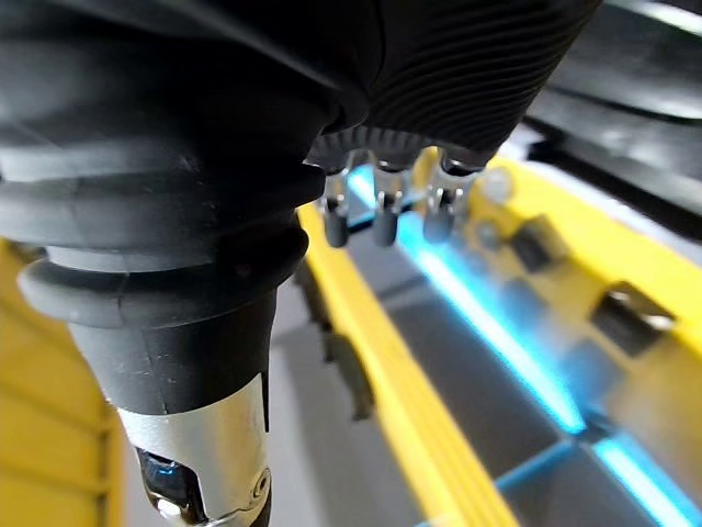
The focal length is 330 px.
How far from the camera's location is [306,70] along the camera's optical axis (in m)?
0.047

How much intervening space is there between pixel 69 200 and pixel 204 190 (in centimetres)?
1.8

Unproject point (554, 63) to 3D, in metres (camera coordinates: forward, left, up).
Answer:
(0.068, -0.044, 0.044)

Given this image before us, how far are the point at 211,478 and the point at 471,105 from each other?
0.098 meters

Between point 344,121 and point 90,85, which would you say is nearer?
point 90,85

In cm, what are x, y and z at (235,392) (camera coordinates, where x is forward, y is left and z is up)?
(6.9, 2.2, -2.4)

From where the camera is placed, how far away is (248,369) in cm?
7.0

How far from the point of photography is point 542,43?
0.061 meters

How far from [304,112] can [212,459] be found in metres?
0.071

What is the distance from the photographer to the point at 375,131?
0.080 metres

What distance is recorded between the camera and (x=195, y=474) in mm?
70

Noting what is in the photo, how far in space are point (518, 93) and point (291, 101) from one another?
0.169ft

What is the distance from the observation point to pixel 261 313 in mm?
67

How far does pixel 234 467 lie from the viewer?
0.245 feet

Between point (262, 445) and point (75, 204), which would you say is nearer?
point (75, 204)

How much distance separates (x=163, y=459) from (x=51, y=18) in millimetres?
73

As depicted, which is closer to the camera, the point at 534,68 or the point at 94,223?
the point at 94,223

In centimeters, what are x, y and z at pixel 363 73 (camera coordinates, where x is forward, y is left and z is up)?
(5.6, -0.4, 3.5)

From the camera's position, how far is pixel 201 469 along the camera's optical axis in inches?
2.77

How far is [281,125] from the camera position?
0.053m
